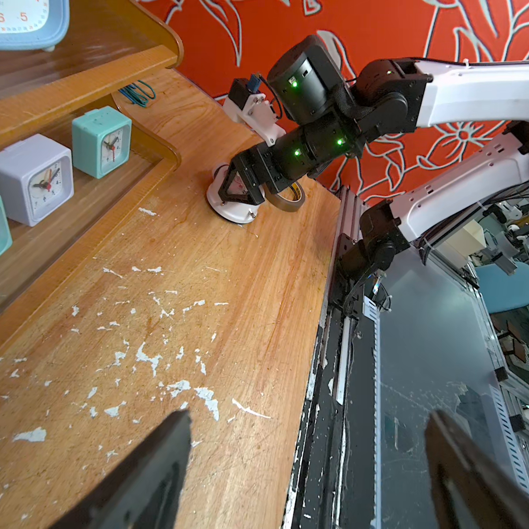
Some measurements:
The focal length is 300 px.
If the pale-blue clock at (102, 129) were pushed farther away from the gripper in the camera view, which side of the gripper would it end up on, right or left?
left

Suppose a half-photo thumbnail must exclude the pale-blue clock at (102, 129). Which half, left or right, should it show?
right

